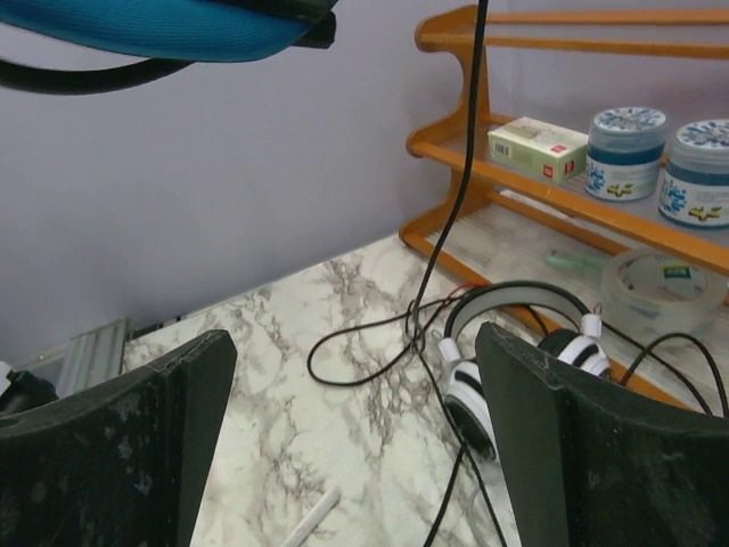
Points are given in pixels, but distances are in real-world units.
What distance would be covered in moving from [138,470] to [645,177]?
0.455 m

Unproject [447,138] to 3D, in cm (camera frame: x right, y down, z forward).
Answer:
(11.7, -20.5, 66.0)

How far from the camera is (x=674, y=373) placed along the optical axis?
1.401 feet

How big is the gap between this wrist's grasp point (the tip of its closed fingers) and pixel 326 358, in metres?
0.428

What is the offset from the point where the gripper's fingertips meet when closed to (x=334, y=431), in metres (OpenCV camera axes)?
(-0.030, 0.146, 0.328)

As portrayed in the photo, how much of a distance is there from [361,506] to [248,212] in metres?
0.475

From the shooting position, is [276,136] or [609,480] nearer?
[609,480]

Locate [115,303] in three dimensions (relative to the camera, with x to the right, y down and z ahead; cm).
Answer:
(-40.8, 4.3, 71.5)

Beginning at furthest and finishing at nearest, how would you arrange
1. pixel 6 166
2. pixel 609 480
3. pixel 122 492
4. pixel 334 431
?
pixel 6 166 → pixel 334 431 → pixel 122 492 → pixel 609 480

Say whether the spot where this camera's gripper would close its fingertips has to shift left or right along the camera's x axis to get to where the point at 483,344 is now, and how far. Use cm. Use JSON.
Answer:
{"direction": "right", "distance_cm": 4.1}

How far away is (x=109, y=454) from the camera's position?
0.083m

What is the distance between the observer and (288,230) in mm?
752

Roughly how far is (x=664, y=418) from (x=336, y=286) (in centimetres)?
62.2

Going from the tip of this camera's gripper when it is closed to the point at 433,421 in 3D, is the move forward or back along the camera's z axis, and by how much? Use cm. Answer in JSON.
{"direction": "forward", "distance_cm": 31.1}

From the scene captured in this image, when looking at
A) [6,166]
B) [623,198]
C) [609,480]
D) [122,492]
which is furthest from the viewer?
[6,166]

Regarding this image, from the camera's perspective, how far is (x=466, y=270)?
0.609 m

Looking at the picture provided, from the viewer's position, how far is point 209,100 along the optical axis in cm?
61.2

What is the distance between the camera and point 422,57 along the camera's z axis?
0.685 metres

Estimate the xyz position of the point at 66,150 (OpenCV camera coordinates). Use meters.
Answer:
(-0.399, -0.166, 0.583)

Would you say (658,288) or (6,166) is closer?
(658,288)

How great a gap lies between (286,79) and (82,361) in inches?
20.47

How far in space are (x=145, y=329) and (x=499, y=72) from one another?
0.726m

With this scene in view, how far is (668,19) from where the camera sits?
40.0 cm

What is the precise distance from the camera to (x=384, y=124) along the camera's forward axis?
71.8cm

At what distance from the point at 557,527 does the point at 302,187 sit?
68.1 centimetres

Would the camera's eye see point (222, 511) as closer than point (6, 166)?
Yes

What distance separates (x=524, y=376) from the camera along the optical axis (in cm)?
10.2
